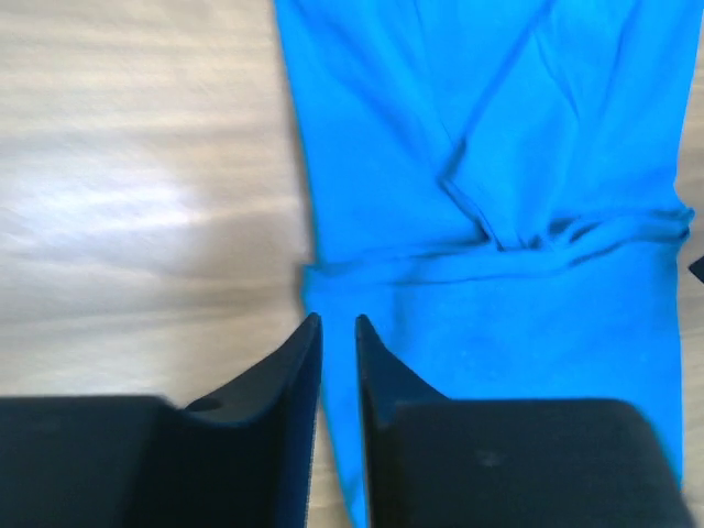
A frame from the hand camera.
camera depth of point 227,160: 18.1 cm
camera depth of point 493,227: 22.1 cm
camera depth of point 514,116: 21.3 cm
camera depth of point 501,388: 24.0 cm
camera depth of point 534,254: 23.0 cm
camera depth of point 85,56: 16.1 cm
